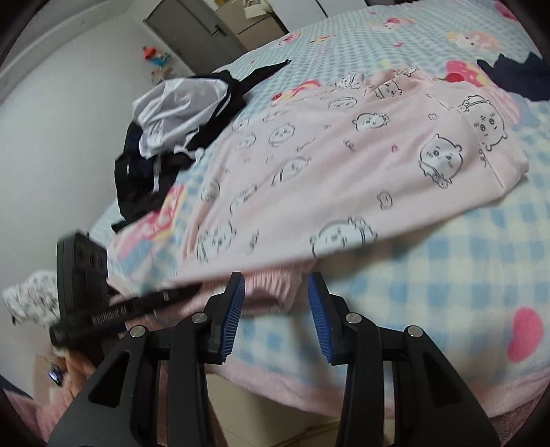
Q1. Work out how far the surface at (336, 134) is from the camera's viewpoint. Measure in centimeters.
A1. Roughly 19.7 centimeters from the viewpoint.

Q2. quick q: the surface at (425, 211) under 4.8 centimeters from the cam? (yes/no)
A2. No

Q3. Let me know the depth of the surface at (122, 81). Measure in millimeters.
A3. It's roughly 1599 millimeters from the lens.

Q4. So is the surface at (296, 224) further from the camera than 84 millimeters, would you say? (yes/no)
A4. Yes

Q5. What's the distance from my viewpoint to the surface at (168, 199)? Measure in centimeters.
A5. The camera is 34.5 centimeters from the surface at (168, 199).

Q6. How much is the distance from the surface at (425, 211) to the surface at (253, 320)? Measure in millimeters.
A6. Just about 153 millimeters.

